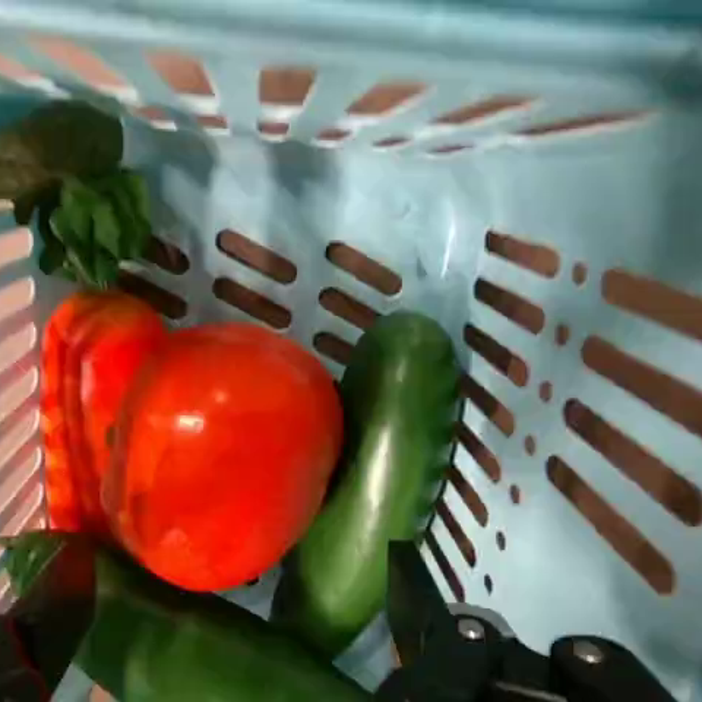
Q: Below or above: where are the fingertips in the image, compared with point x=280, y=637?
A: In the image, the fingertips are above point x=280, y=637.
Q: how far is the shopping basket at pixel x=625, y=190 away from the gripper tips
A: The straight-line distance between the gripper tips and the shopping basket at pixel x=625, y=190 is 0.128 meters.
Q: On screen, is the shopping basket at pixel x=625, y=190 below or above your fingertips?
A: In the image, the shopping basket at pixel x=625, y=190 is above the fingertips.
